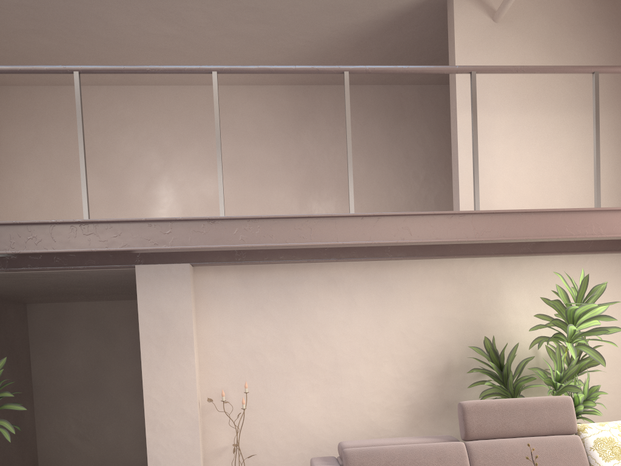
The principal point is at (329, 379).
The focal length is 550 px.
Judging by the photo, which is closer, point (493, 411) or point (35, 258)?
point (493, 411)

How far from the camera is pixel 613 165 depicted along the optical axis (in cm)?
468

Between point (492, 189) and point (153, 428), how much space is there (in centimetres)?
337

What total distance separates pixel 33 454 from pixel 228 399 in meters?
3.50

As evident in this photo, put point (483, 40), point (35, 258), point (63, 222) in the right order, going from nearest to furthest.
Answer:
point (63, 222), point (35, 258), point (483, 40)

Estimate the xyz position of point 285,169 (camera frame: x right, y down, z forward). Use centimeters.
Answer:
(-49, -234, 612)

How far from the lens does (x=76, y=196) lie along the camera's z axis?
234 inches

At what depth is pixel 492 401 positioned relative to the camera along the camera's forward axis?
3.67 m

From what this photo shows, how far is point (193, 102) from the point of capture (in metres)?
6.00

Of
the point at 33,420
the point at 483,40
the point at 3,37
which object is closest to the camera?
the point at 483,40

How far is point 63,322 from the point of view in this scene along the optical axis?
656 cm

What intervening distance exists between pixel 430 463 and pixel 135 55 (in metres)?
4.83

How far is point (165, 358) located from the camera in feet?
13.6

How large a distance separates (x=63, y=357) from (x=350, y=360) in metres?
3.97

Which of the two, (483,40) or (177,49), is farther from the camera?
(177,49)

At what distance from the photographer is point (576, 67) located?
12.4ft

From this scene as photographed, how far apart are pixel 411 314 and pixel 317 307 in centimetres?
77

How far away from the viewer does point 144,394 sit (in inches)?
164

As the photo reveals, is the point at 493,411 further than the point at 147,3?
No

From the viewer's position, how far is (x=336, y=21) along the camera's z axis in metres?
4.93

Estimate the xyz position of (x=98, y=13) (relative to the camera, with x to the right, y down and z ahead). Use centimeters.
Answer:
(-196, -311, 467)

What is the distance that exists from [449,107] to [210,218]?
13.0ft

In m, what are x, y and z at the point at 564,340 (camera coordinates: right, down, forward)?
(1.72, -0.29, 4.02)
